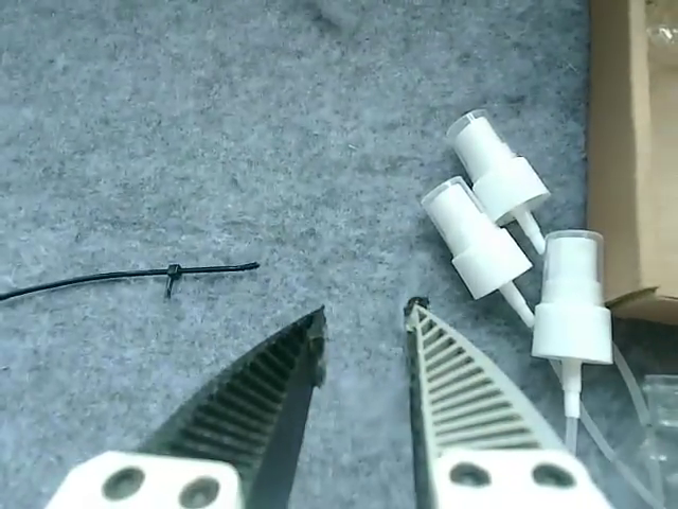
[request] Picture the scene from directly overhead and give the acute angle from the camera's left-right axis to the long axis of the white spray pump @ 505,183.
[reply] 67 degrees
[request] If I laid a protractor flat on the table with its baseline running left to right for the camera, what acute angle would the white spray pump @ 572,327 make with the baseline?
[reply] 81 degrees
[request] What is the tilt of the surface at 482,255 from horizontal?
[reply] 3 degrees
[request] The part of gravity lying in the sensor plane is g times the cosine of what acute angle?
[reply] 73 degrees
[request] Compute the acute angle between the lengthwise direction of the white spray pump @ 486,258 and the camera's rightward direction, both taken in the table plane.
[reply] 61 degrees
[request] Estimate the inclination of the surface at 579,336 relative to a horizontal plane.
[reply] 5 degrees
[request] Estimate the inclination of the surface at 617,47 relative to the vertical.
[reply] 3 degrees
